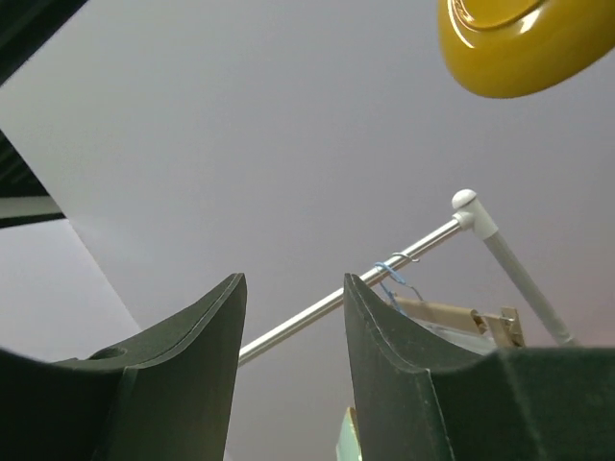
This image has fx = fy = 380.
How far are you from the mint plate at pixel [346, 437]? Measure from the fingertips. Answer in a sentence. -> The fingertips are 22.9 cm from the mint plate at pixel [346, 437].
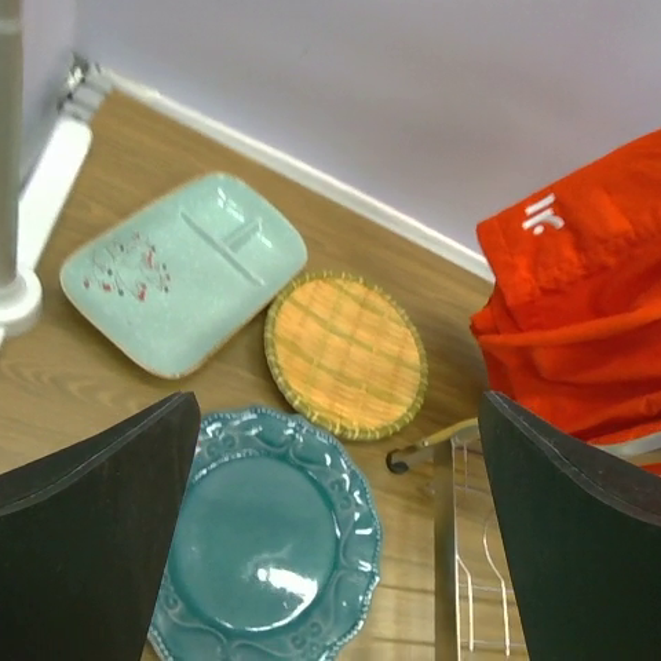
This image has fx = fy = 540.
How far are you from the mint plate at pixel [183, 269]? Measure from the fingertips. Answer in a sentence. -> The fingertips are 38.0 cm from the mint plate at pixel [183, 269].
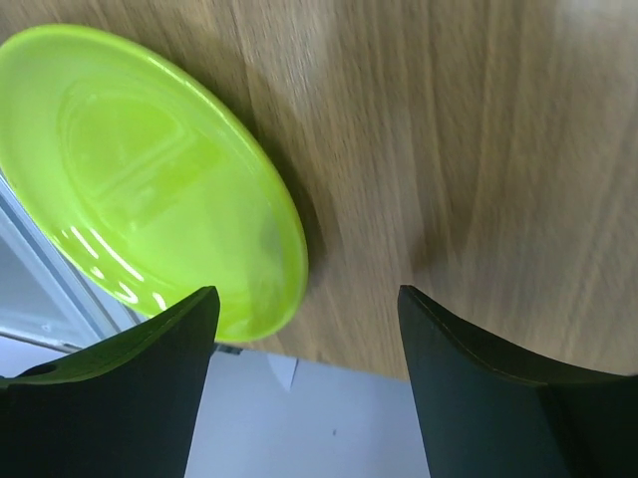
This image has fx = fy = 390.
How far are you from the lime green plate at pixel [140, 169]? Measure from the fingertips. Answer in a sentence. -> The fingertips are 9.0 cm from the lime green plate at pixel [140, 169].
